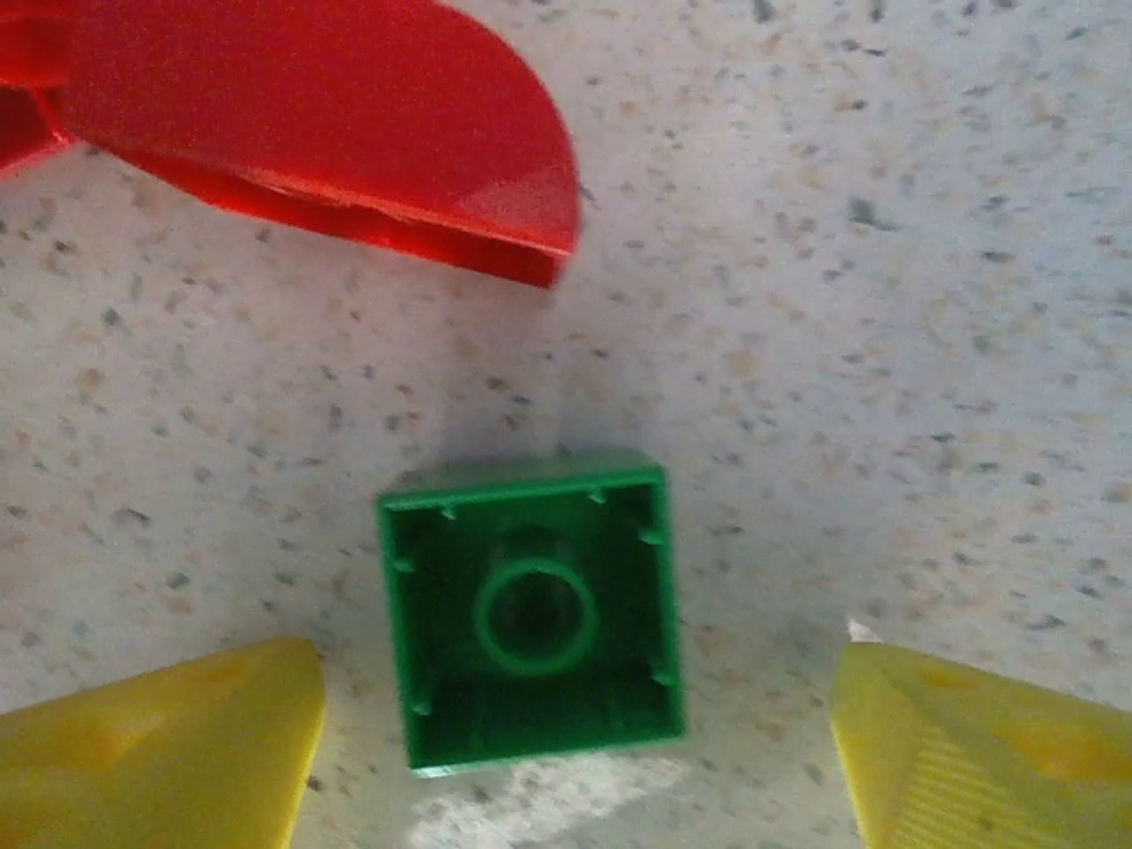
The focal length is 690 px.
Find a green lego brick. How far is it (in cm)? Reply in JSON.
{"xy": [533, 591], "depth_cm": 9.1}
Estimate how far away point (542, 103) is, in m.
0.062
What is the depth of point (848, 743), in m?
0.088
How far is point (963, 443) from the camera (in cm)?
10.1
